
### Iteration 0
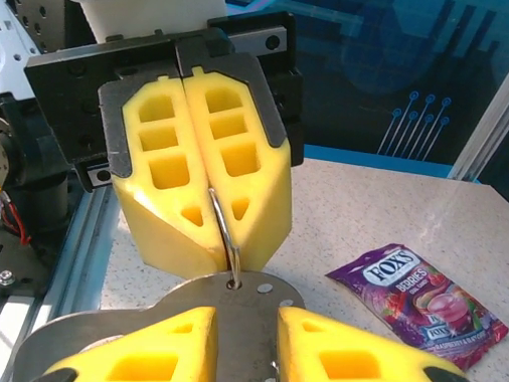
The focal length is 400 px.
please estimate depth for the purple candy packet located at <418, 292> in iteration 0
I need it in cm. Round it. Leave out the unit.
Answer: 45
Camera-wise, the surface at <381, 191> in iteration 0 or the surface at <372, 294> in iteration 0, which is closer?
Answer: surface at <372, 294> in iteration 0

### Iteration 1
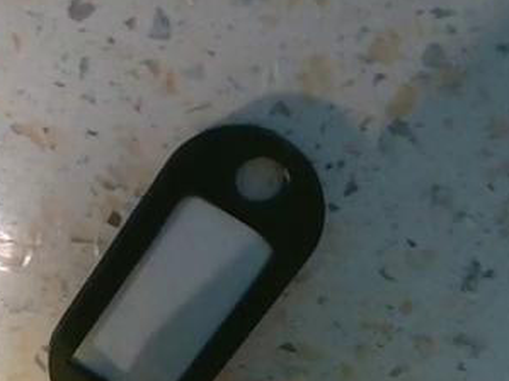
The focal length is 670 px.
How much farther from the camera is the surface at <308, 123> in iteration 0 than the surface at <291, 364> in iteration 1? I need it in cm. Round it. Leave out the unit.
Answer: 67

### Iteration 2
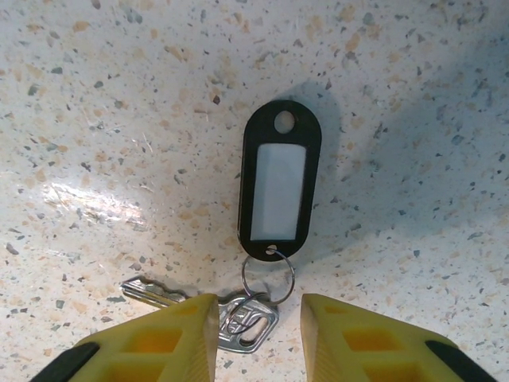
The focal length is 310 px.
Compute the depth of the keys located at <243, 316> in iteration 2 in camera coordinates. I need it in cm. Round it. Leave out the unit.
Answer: 11
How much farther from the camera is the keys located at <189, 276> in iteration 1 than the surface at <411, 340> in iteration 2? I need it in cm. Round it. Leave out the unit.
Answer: 2
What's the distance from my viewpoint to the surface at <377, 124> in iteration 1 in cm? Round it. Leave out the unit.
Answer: 8
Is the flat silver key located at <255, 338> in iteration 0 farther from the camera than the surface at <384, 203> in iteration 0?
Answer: no
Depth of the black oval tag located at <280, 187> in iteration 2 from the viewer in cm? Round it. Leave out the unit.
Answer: 9
